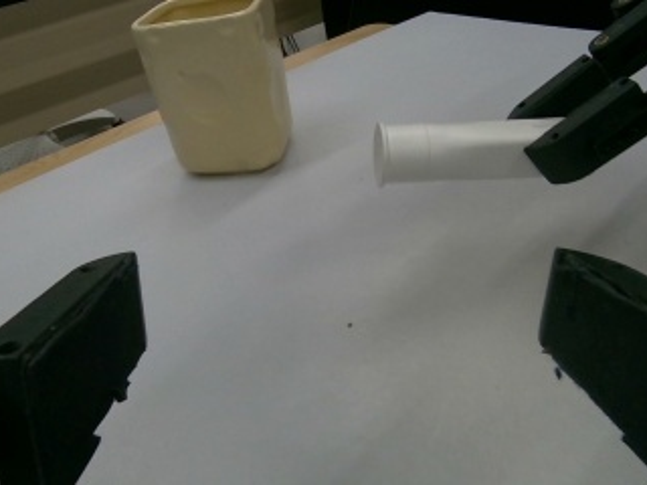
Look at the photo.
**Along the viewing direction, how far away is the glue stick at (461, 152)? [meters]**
0.179

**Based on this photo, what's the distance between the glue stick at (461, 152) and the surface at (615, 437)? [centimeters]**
11.6

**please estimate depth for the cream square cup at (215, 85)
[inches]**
10.8

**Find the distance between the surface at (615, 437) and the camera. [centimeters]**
16.0

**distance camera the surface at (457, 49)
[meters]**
0.472

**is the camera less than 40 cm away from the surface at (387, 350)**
Yes.

